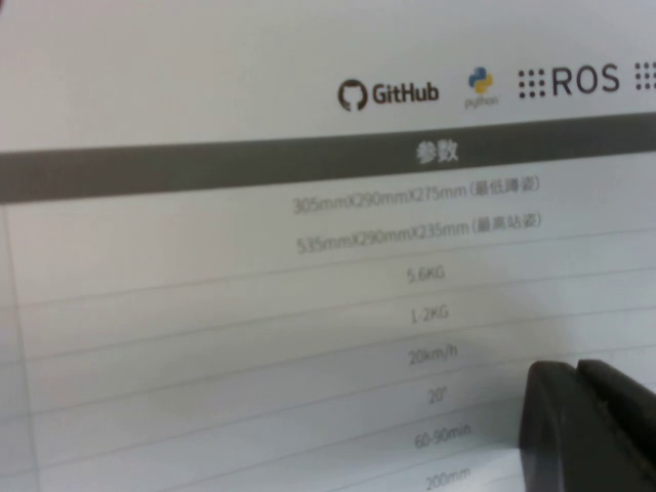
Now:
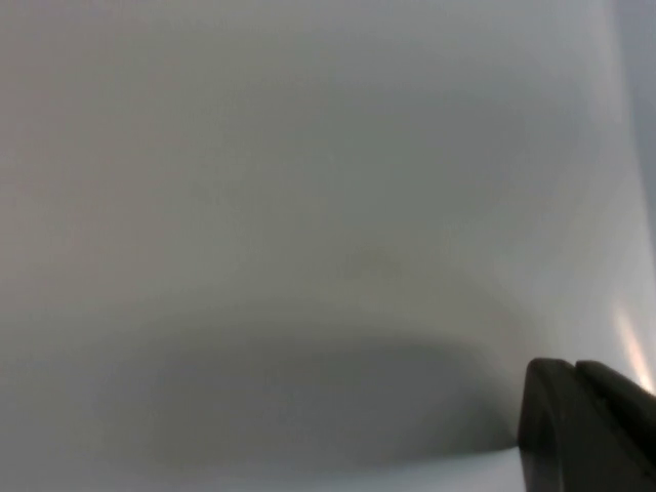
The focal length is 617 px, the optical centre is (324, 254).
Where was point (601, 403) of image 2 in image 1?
on the gripper
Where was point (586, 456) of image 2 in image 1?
on the gripper
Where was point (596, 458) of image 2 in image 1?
on the gripper
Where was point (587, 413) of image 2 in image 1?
on the gripper
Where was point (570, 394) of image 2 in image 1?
on the gripper
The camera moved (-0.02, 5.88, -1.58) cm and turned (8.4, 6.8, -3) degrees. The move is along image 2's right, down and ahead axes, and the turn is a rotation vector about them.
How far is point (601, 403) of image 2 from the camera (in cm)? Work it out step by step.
Match in image 1: it moves with the camera, so can't triangulate
Estimated depth ≈ 9.4 cm
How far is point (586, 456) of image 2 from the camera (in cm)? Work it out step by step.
Match in image 1: it moves with the camera, so can't triangulate
Estimated depth ≈ 8.0 cm
